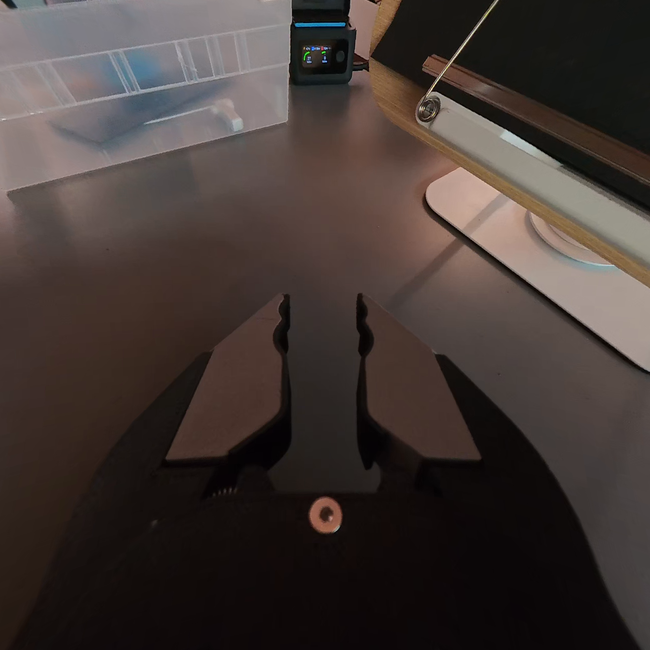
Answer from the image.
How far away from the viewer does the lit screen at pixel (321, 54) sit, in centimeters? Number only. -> 31.5
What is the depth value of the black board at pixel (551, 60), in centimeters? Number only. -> 12.5
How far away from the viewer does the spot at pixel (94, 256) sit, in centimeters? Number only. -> 21.0
